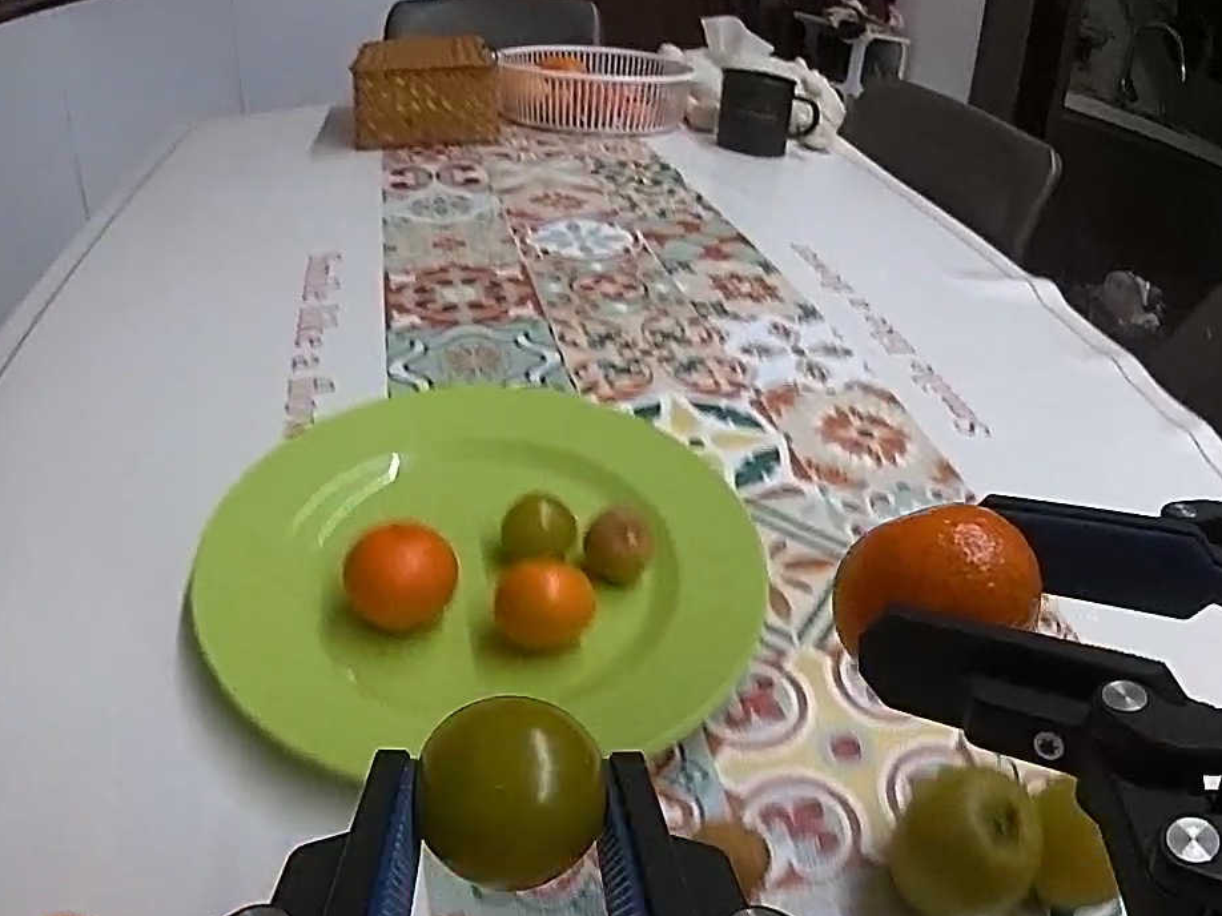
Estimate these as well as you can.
Query: If the green plate @ <278, 623> stays put, which way does the green fruit @ <511, 792> go to reach it, right or left?
Result: Left
Query: in terms of distance from the camera, is the green fruit @ <511, 792> farther or closer than the green plate @ <278, 623>?
Result: Closer
Query: Is the width of the green fruit @ <511, 792> under 4 cm? Answer yes or no.
Result: Yes
